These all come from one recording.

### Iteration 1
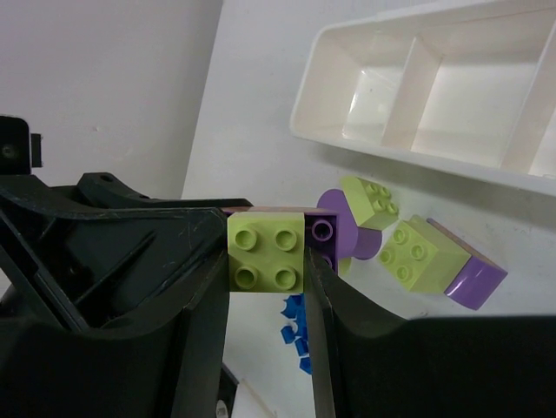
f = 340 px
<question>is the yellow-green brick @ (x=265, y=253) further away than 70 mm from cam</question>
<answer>yes</answer>

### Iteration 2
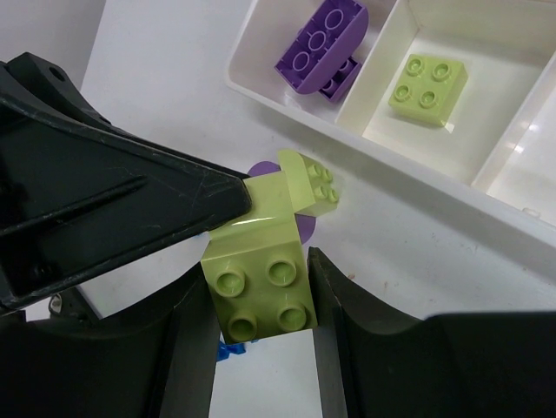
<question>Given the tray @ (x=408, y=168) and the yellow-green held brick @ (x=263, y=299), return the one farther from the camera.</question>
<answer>The tray is the more distant one.</answer>
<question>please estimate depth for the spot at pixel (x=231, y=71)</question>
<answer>245 mm.</answer>
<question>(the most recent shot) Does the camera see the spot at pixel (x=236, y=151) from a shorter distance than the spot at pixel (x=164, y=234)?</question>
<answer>no</answer>

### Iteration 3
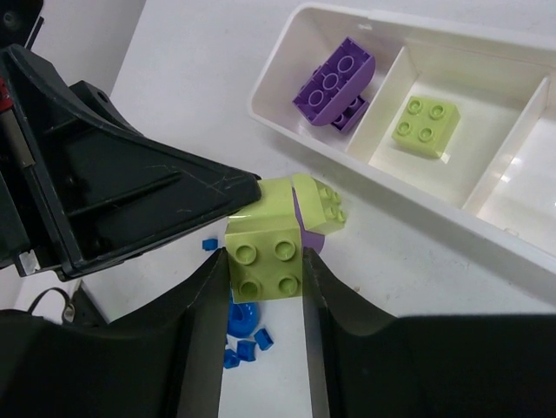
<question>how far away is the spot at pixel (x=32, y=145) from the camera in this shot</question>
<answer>Close to 138 mm.</answer>
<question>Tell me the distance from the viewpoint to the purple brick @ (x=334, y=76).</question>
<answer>Its depth is about 257 mm.</answer>

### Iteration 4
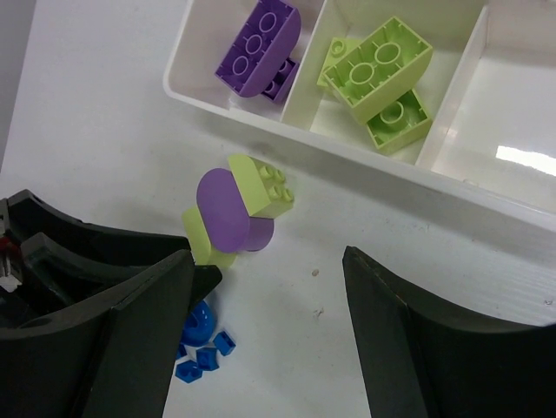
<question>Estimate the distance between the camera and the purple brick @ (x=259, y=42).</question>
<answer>Estimated at 227 mm.</answer>
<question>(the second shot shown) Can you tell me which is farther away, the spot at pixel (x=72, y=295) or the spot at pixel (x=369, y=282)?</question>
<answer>The spot at pixel (x=72, y=295) is the more distant one.</answer>
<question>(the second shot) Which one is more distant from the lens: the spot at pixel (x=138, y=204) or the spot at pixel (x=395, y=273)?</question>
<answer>I think the spot at pixel (x=395, y=273).</answer>
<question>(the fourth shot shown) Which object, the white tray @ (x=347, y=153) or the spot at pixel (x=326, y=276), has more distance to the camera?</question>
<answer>The spot at pixel (x=326, y=276) is further away.</answer>
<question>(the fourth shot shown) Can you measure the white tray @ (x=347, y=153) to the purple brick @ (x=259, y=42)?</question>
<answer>They're about 114 mm apart.</answer>
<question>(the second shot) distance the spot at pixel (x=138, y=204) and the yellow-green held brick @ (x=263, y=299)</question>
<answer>roughly 52 mm</answer>
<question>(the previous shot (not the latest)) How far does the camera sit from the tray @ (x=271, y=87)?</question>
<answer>Roughly 284 mm.</answer>
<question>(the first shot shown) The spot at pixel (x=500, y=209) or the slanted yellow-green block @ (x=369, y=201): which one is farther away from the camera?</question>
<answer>The slanted yellow-green block @ (x=369, y=201).</answer>
